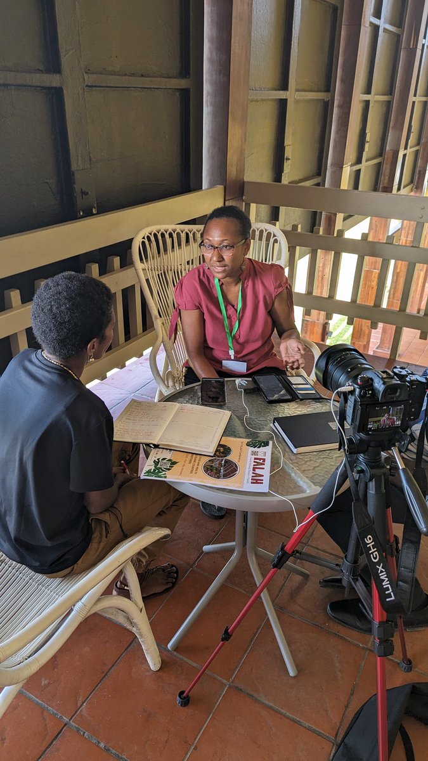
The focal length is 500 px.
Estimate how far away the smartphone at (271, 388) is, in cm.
163.0
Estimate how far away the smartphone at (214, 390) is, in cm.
162.3
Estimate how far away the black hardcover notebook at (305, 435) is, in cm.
138.4
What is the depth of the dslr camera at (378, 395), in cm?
93.9
